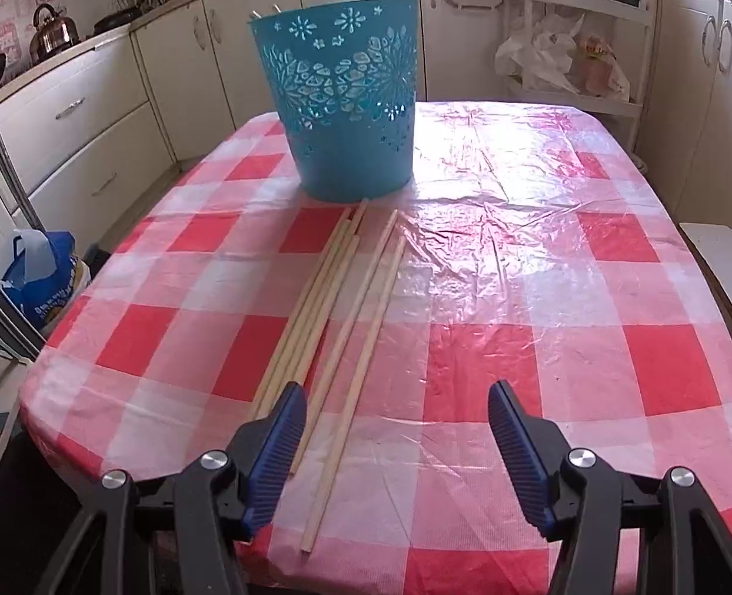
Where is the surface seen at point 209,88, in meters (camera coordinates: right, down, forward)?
(-0.617, -0.795, 1.130)

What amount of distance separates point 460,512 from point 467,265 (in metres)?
0.146

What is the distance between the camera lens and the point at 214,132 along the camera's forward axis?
1282 mm

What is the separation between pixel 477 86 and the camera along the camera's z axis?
0.956 meters

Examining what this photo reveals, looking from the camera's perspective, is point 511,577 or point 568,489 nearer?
point 568,489

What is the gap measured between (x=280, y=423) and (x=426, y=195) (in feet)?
0.748

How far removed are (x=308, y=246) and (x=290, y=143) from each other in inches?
3.58

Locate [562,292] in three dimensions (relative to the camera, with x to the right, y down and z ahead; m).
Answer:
(0.114, -0.003, 0.189)

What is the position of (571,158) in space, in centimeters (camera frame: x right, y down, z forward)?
(20.0, -14.0, 29.7)

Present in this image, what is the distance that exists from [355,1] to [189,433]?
10.12 inches

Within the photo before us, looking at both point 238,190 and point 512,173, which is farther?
point 238,190

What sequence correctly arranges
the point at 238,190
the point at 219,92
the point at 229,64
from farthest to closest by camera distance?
the point at 219,92 > the point at 229,64 > the point at 238,190

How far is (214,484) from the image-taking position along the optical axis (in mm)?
69

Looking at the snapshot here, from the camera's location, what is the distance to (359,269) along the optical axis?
22.9 centimetres

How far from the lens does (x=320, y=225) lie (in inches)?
10.61

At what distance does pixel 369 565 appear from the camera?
0.362 ft

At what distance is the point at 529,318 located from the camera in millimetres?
182

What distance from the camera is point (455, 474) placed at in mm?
132

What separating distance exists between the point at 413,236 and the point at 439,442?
0.145 metres

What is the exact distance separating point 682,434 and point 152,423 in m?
0.273

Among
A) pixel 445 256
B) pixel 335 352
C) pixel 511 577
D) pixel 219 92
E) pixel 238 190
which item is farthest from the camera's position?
pixel 219 92

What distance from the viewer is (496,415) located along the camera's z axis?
104 millimetres

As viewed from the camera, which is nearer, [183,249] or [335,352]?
[335,352]
